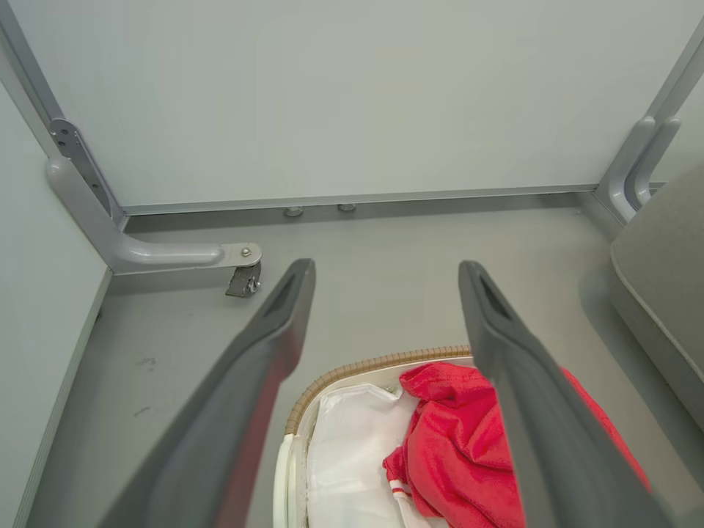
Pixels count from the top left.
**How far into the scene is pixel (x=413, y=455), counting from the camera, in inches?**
The depth is 13.5 in.

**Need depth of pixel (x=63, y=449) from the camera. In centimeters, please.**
Depth: 45.7 cm.

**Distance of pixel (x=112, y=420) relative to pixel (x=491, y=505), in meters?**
~0.468 m

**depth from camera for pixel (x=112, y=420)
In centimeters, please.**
48.0 cm or so.

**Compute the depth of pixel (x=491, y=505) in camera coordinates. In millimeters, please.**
It's about 301 mm away.

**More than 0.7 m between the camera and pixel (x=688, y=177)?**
nope

